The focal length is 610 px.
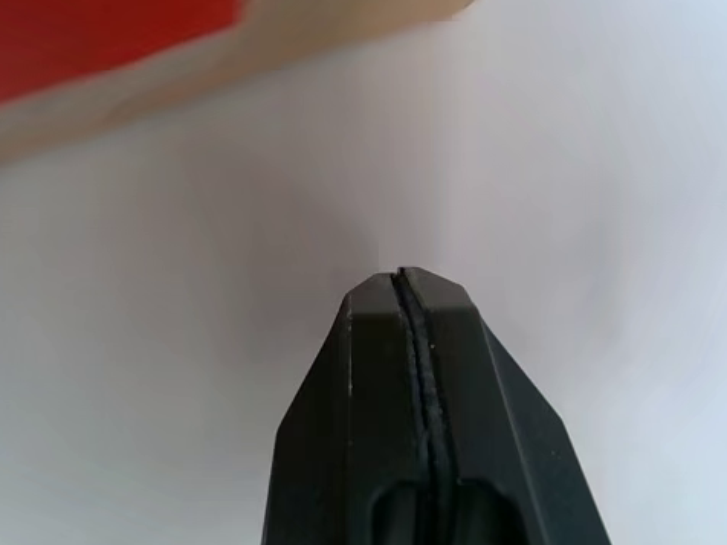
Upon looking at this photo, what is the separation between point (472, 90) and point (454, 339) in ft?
0.185

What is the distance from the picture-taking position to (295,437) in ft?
0.208

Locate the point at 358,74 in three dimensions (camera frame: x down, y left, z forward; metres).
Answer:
(-0.035, 0.001, 0.105)

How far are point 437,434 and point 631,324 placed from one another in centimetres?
6.4

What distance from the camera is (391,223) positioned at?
0.103 metres

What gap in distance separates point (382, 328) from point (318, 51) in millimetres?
51

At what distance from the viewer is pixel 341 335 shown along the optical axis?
0.232 ft

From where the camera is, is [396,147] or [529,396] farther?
[396,147]

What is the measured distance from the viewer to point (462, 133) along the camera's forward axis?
0.108 meters

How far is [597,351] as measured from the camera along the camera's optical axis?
0.109 meters

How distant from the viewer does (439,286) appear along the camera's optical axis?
3.24 inches

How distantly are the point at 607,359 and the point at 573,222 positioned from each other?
2.5 cm

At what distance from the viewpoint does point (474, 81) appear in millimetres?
109

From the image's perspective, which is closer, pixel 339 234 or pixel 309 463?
pixel 309 463

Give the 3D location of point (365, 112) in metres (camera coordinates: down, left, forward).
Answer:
(-0.028, 0.000, 0.105)

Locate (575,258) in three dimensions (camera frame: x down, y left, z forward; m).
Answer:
(-0.003, -0.038, 0.110)

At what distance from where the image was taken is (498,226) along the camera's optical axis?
0.107 metres

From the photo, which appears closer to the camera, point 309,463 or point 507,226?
point 309,463

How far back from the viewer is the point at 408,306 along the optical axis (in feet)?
0.256
